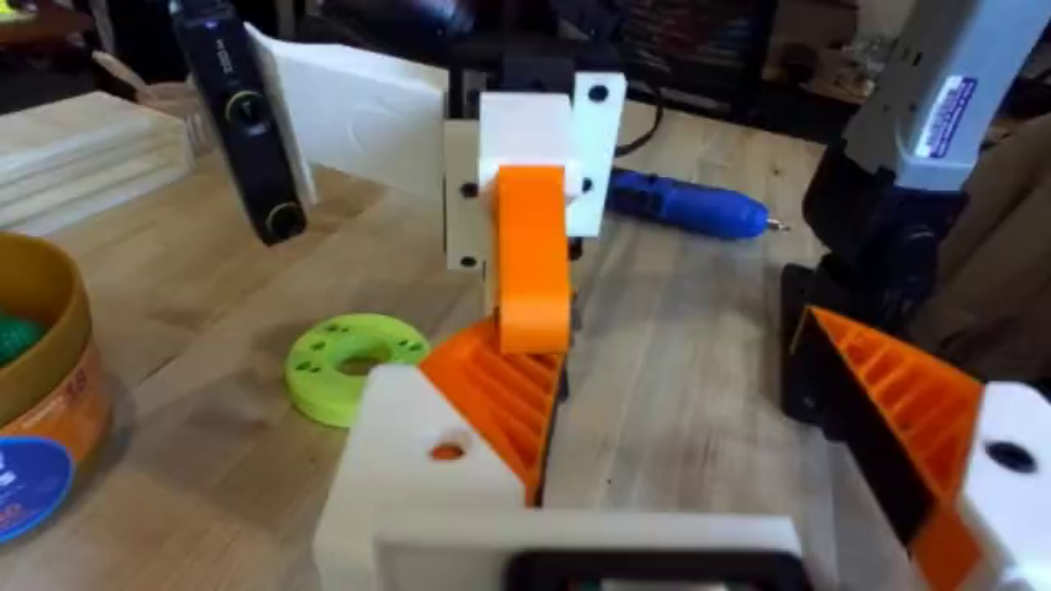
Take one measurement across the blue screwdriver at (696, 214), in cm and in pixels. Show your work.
Physical span ≈ 4.6 cm
Edge pixels: (693, 232), (703, 186)
Span in the image = √((703 - 693)² + (232 - 186)²) = 47 px
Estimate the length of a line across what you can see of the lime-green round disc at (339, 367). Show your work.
Physical span ≈ 8.6 cm
Edge pixels: (295, 407), (393, 319)
Span in the image = √((393 - 295)² + (407 - 319)²) = 132 px
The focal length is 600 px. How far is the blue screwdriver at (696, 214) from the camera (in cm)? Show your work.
Depth = focal length · physical span / span in the image = 600 · 4.6 / 47 = 58.7 cm
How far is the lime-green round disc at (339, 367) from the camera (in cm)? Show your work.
Depth = focal length · physical span / span in the image = 600 · 8.6 / 132 = 39.1 cm
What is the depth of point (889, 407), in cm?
13.6
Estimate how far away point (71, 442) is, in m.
0.284
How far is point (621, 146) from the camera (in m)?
0.765
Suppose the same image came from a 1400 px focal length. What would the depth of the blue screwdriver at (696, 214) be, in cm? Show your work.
Depth = focal length · physical span / span in the image = 1400 · 4.6 / 47 = 137.0 cm
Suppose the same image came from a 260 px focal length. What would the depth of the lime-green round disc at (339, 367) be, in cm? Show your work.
Depth = focal length · physical span / span in the image = 260 · 8.6 / 132 = 16.9 cm
